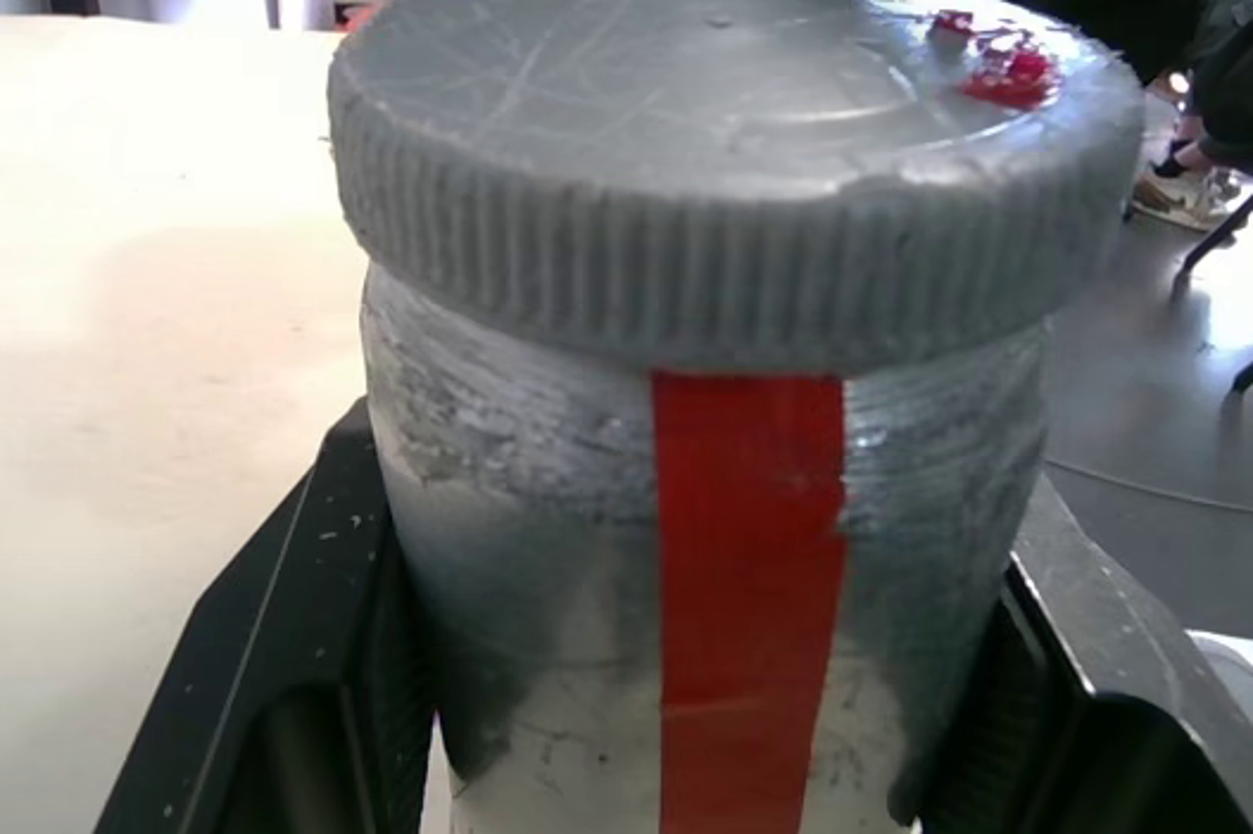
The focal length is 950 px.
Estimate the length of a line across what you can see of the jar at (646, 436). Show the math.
Physical size ≈ 4.3 cm
Opposite edges: (376, 436), (1042, 436)
Size in pixels = 1042 - 376 = 666 px
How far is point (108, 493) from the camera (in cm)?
24.6
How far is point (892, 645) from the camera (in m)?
0.058
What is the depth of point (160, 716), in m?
0.058
